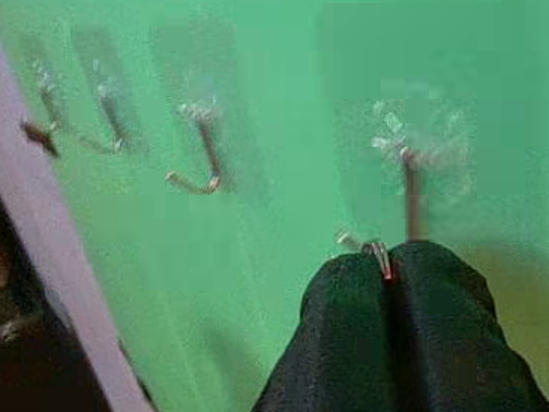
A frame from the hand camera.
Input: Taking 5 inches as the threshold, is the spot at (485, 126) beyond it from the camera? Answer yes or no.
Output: No
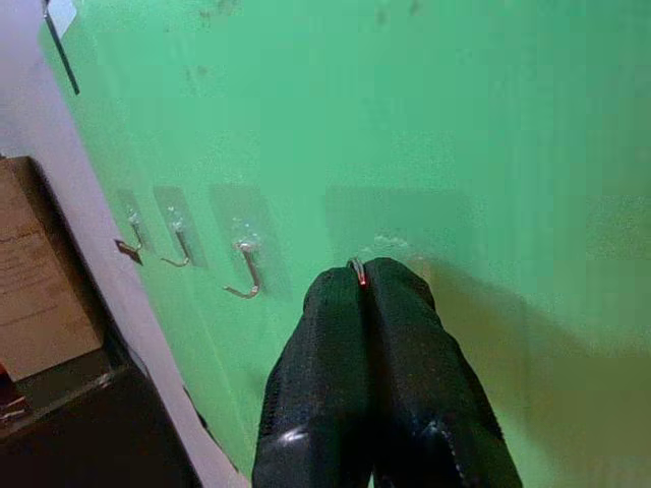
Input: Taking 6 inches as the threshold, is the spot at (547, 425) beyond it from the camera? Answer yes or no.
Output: No
